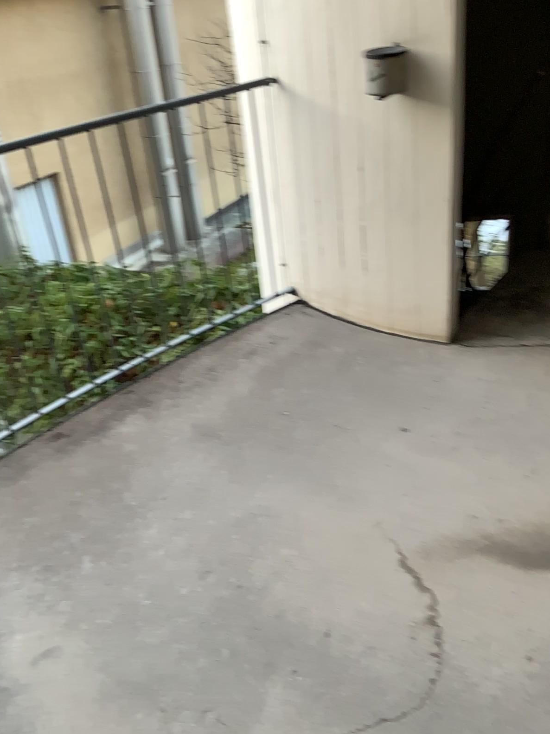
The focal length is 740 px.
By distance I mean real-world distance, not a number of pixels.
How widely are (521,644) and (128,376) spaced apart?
187cm

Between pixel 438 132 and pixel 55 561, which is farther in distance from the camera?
pixel 438 132

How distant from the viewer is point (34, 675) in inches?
70.8

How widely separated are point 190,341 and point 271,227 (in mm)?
688

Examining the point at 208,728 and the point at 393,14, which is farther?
the point at 393,14

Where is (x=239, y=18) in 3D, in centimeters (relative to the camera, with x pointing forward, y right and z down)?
(318, -15, -151)

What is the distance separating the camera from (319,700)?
167 centimetres

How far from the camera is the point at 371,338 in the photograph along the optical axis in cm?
319

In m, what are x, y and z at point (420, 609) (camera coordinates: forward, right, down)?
(1.87, 0.36, 0.61)

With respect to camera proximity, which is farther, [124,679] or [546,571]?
[546,571]

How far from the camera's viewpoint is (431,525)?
2.14 meters

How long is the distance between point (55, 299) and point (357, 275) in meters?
1.26

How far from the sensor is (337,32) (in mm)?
2736

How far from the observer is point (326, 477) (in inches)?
93.7

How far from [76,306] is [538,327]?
1.92 meters

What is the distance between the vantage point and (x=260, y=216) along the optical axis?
3.47m

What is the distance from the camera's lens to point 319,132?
9.86 feet

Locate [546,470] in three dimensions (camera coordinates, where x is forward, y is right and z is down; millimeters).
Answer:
(2308, 840, 320)

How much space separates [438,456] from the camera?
2.43m

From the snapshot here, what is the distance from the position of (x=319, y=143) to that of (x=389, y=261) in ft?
1.85

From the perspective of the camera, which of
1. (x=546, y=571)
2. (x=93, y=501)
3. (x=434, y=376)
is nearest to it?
(x=546, y=571)

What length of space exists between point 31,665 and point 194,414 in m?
1.13

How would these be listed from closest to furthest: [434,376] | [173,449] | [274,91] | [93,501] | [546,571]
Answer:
[546,571] < [93,501] < [173,449] < [434,376] < [274,91]
